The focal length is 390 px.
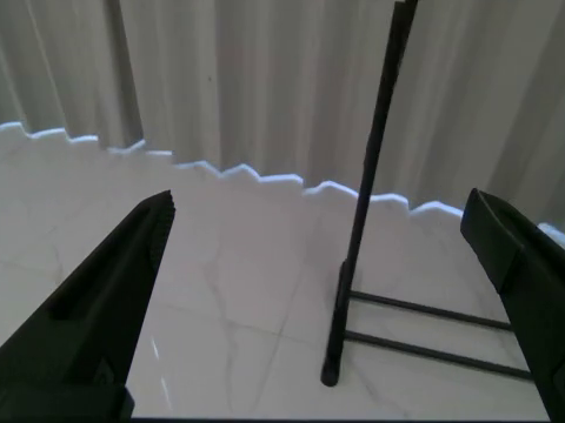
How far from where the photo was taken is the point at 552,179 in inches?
49.63

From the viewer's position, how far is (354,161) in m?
1.44

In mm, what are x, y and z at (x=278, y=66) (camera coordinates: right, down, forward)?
(-14, -503, 1320)

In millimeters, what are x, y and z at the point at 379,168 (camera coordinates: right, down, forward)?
(364, -161, 1432)

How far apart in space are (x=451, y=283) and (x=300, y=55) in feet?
2.90

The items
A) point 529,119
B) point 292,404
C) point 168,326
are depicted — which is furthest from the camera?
point 529,119

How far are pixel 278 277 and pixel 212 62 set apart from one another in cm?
79.6

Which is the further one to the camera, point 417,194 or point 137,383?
point 417,194

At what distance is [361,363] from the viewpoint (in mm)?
896

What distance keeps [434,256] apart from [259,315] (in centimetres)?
62.1

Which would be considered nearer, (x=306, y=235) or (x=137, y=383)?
(x=137, y=383)

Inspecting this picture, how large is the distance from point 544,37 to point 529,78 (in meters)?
0.12

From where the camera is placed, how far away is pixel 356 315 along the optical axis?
1.01m

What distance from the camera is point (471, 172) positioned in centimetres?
136.0

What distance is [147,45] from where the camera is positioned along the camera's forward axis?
4.606ft

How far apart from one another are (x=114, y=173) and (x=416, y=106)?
45.24 inches

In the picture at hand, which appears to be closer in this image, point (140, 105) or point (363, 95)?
point (363, 95)

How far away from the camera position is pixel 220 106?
142.8cm

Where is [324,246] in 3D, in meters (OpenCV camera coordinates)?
(0.136, 0.114, 1.246)

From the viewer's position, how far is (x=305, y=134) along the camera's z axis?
1.42 meters

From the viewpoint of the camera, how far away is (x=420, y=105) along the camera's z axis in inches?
50.56

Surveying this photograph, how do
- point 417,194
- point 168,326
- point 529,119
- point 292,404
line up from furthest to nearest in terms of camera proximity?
point 417,194 > point 529,119 > point 168,326 > point 292,404

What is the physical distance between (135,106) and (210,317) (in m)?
1.05
